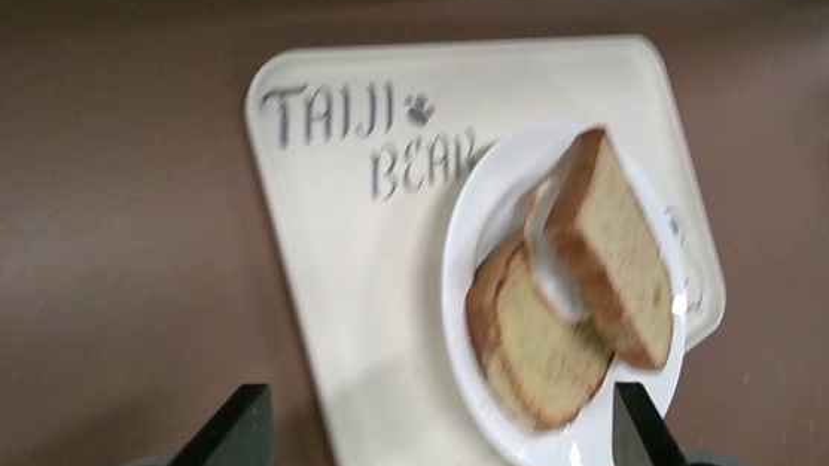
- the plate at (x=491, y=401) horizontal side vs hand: right
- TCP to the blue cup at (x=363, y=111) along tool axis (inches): blue cup not found
